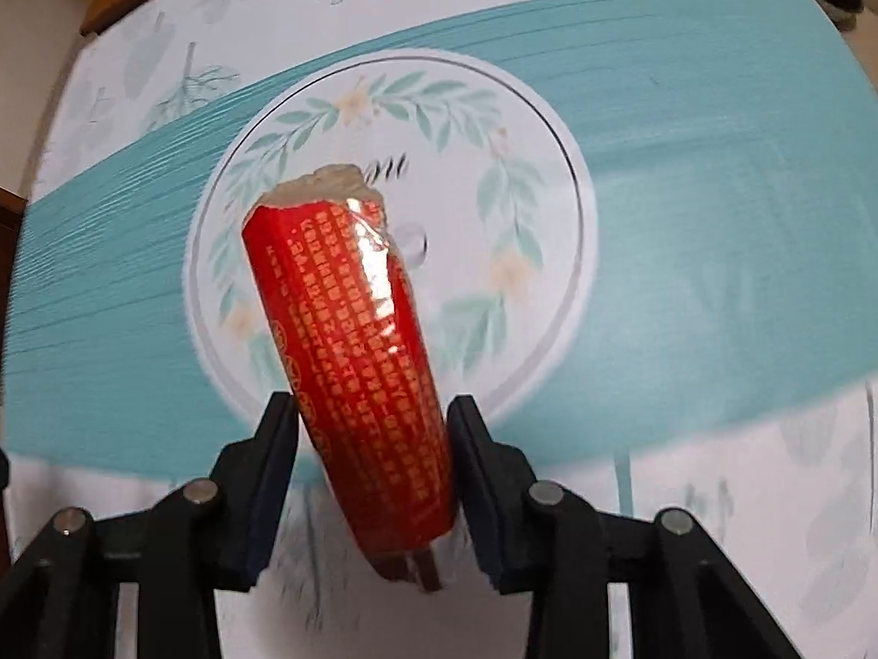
The red printed snack wrapper at column 356, row 364 lies at roughly 8.5 cm from the camera.
The true width of the red printed snack wrapper at column 356, row 364 is 2.7 cm.
